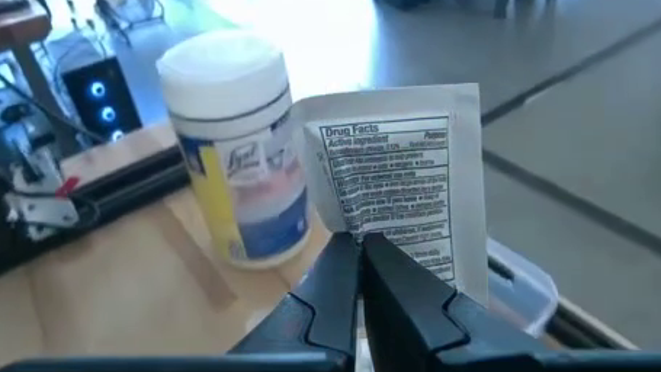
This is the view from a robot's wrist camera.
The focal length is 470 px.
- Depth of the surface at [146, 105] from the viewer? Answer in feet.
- 8.4 ft.
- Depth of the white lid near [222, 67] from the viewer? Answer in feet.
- 1.2 ft.
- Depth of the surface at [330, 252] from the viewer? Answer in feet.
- 0.3 ft.
